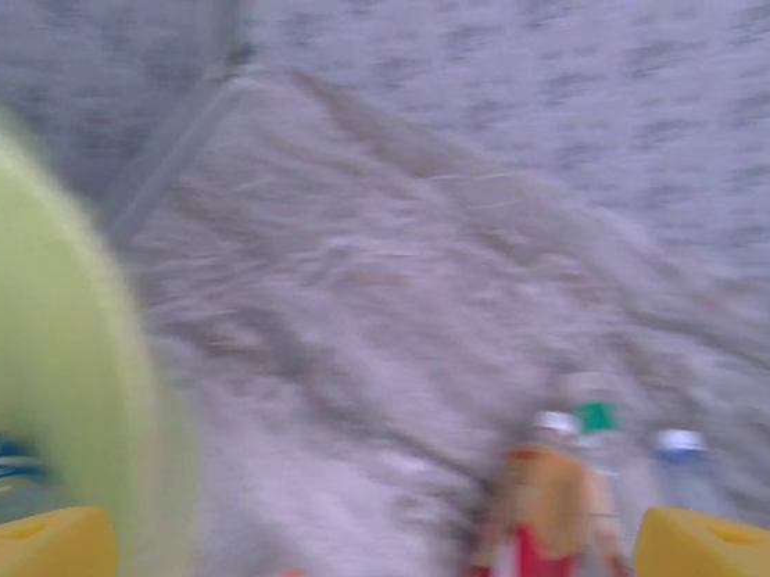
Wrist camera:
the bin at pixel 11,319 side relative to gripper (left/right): Left.
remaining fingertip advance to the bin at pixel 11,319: 14.4 centimetres.
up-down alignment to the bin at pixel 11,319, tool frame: Down 2.4 centimetres.
